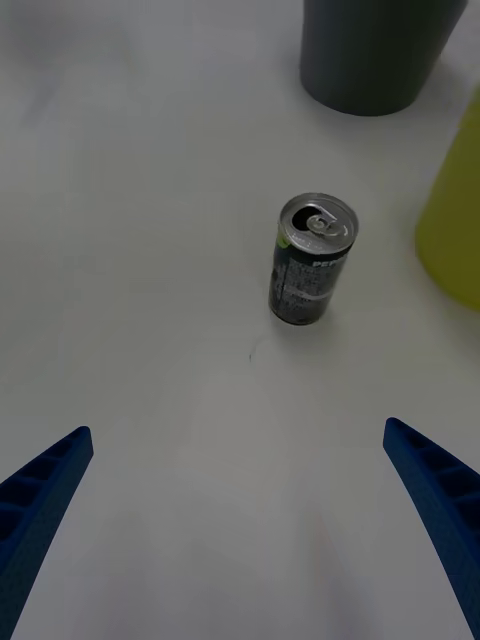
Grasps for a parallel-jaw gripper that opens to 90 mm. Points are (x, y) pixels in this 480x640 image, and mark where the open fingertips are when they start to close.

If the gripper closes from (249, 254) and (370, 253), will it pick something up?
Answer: Yes

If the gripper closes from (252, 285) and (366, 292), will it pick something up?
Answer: No

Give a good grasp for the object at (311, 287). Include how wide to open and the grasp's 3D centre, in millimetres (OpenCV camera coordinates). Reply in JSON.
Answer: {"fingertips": [[260, 234], [359, 265]], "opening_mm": 74, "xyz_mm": [53, -53, 282]}

